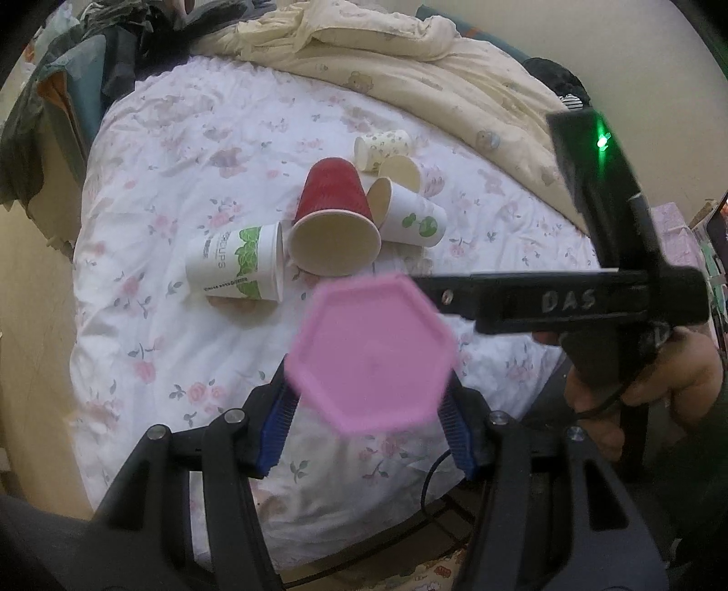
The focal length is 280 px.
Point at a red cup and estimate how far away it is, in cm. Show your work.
Position in the image: (335, 238)
Edge pixels: (298, 208), (378, 230)
Size in the image = sqrt((378 - 298)^2 + (230 - 208)^2) = 83 px
Physical size: about 7.5 cm
Distance from the camera = focal length * physical size / size in the image = 280 * 7.5 / 83 = 25.3 cm
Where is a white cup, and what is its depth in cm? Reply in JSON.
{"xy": [233, 263], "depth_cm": 20.3}
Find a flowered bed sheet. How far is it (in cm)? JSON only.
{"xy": [210, 146], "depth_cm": 32.4}
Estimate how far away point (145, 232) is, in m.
0.226
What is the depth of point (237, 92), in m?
0.403
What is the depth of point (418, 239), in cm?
30.2
